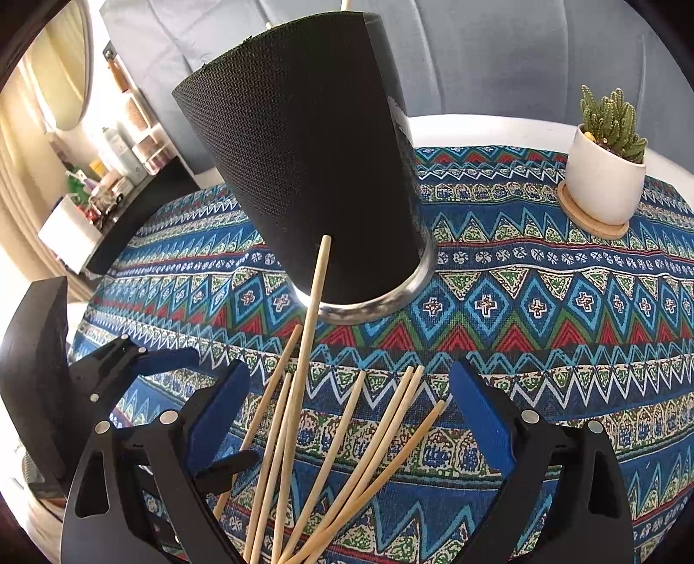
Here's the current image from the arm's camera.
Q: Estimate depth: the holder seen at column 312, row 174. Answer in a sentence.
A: The holder seen at column 312, row 174 sits 3.9 in from the camera.
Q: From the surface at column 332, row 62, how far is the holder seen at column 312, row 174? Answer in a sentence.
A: Going straight from the surface at column 332, row 62 to the holder seen at column 312, row 174 covers 1.8 in.
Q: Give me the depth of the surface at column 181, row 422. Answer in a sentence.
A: The estimated depth of the surface at column 181, row 422 from the camera is 2.5 in.
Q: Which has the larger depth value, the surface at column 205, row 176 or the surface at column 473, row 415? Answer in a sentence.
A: Comparing how far the surface at column 205, row 176 and the surface at column 473, row 415 are from the camera, the farther is the surface at column 205, row 176.
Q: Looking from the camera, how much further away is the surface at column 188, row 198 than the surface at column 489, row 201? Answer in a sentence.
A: Along the optical axis, the surface at column 188, row 198 is offset behind the surface at column 489, row 201 by 9.2 in.
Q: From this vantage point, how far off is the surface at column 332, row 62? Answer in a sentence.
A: Relative to the camera, the surface at column 332, row 62 sits at a depth of 2.7 in.
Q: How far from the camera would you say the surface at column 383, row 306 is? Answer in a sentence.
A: The camera sees the surface at column 383, row 306 at a depth of 6.7 in.
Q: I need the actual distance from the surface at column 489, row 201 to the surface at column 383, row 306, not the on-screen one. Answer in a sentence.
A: The surface at column 489, row 201 and the surface at column 383, row 306 are 5.4 in apart.
